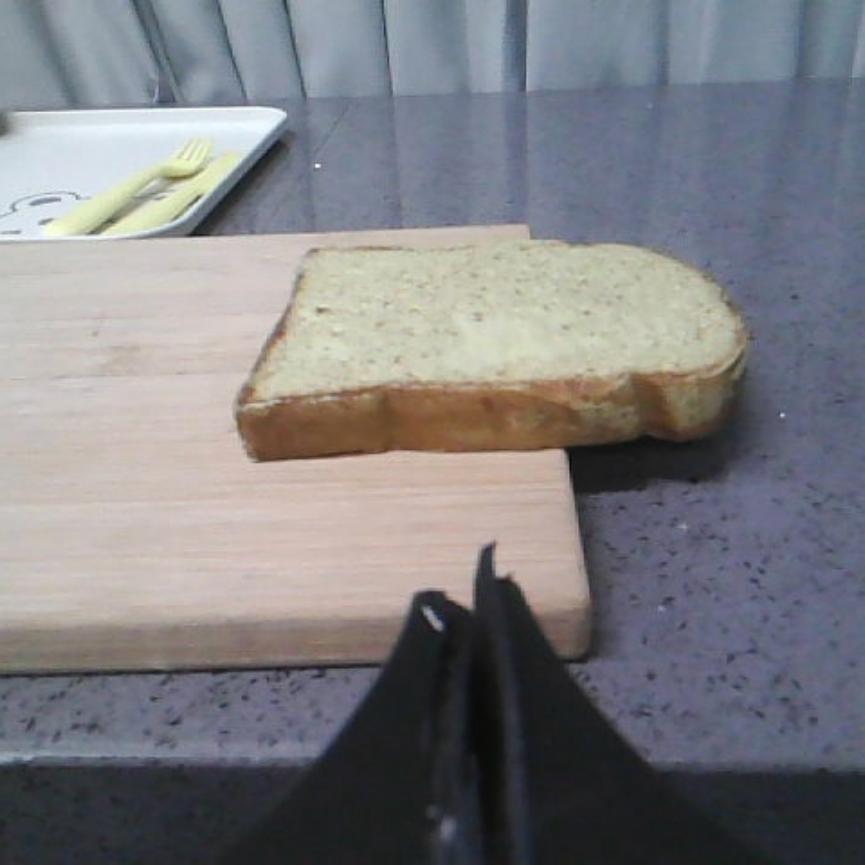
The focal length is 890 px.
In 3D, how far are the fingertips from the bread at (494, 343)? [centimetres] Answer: That's about 15.0 centimetres.
